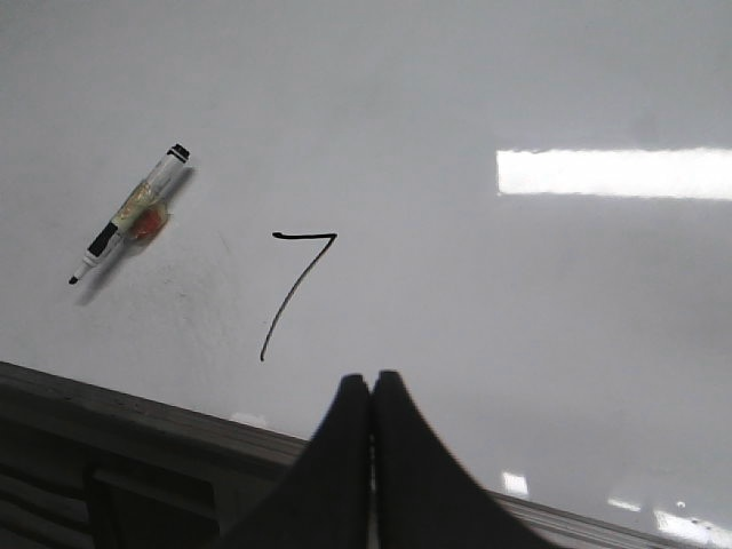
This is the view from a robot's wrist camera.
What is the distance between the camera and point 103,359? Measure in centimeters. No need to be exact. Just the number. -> 43
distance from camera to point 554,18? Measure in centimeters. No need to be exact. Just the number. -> 40
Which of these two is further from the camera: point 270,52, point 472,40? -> point 270,52
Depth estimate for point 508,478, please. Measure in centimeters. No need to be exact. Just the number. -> 31
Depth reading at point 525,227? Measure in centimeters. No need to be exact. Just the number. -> 35
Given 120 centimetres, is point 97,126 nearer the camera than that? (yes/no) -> yes
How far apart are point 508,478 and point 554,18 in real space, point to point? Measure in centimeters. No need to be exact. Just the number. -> 31
